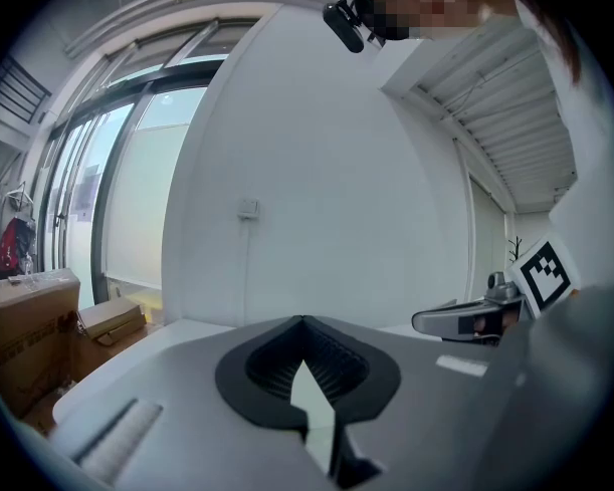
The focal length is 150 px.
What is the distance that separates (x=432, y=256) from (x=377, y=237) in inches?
20.45

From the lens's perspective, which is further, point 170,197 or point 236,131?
point 236,131

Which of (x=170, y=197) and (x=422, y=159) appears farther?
(x=422, y=159)

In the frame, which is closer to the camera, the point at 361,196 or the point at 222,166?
the point at 222,166

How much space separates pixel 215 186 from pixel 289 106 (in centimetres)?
59.6

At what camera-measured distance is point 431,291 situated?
0.869 m

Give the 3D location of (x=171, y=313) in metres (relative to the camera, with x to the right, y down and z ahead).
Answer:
(-0.607, 0.311, 0.509)

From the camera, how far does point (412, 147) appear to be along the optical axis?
0.855m

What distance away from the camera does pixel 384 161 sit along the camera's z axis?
78.2 cm

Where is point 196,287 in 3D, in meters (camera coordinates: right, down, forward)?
(-0.476, 0.184, 0.556)

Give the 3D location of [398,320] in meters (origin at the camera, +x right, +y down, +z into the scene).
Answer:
(0.557, 0.460, 0.791)

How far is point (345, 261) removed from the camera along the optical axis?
27.90 inches

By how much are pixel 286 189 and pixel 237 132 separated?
0.396 meters

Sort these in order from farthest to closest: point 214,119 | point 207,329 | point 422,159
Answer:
point 422,159, point 214,119, point 207,329

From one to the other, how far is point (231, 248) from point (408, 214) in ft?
3.215

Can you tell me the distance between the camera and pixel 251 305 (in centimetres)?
61.3

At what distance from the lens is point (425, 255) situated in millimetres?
850

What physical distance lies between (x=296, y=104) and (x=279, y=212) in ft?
2.128

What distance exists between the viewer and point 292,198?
65.9 cm

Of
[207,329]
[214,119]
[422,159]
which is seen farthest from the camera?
[422,159]

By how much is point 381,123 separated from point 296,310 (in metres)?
1.256

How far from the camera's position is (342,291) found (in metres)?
0.702

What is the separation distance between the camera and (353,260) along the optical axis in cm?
71.8
